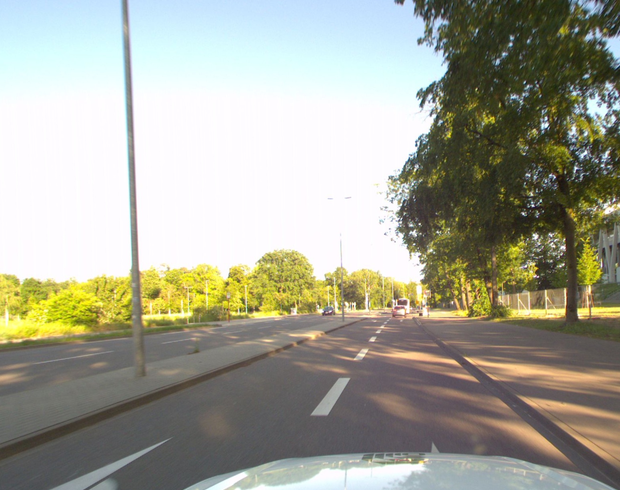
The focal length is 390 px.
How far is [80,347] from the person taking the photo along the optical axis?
58.2 feet

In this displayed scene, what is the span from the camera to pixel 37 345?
17.7 m

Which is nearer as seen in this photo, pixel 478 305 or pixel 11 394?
pixel 11 394

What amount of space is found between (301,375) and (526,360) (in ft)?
17.3

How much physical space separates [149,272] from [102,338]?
22.9m

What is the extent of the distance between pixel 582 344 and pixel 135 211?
11988mm

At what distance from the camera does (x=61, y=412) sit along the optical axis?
5.86m

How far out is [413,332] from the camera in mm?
20991

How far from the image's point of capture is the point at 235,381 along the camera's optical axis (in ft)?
27.4

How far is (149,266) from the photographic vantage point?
1710 inches

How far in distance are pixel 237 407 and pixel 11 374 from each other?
7.71 m

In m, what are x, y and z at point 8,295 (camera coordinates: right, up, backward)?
(-44.33, -8.21, -68.92)

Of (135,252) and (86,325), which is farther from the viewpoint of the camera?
(86,325)

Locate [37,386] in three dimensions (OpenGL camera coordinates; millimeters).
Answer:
(-5392, -2914, -8848)

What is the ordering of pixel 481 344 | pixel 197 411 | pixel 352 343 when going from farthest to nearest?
pixel 352 343, pixel 481 344, pixel 197 411

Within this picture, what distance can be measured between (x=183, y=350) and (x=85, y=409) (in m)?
9.35

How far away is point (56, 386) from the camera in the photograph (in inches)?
316

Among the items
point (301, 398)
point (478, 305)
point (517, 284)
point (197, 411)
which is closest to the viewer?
point (197, 411)

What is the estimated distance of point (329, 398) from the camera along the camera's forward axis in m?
6.32

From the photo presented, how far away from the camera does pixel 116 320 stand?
117ft

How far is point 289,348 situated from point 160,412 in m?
8.61

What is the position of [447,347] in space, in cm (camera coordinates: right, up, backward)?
(503, -361, -1313)
